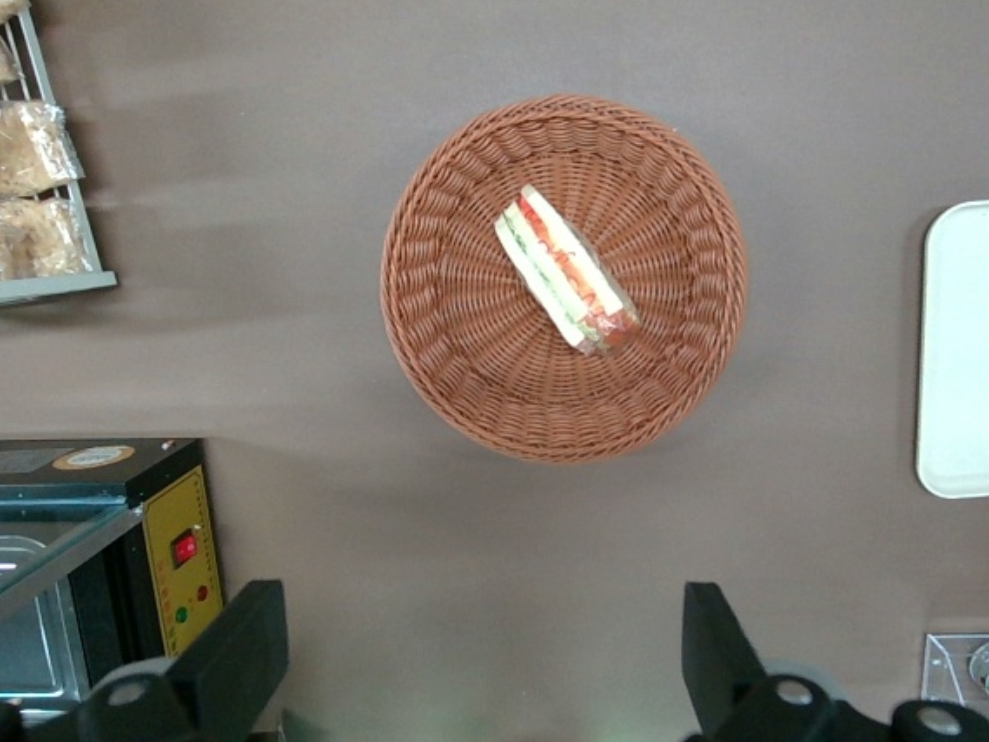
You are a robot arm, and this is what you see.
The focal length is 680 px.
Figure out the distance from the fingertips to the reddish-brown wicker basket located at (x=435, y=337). approx 43.8 cm
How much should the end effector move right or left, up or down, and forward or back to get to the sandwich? Should be 3.4 cm right, 7.1 cm up and 34.4 cm forward.
